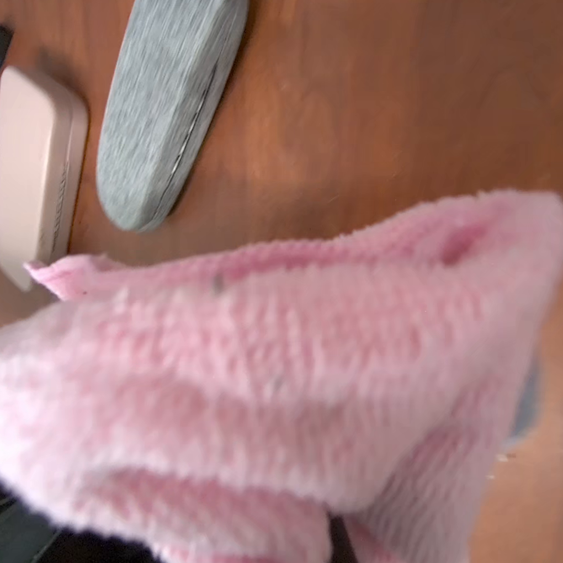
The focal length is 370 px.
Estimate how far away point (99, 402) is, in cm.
5.3
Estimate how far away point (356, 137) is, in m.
0.18
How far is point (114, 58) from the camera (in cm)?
25.0
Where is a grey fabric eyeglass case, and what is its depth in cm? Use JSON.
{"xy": [191, 2], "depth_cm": 18.2}
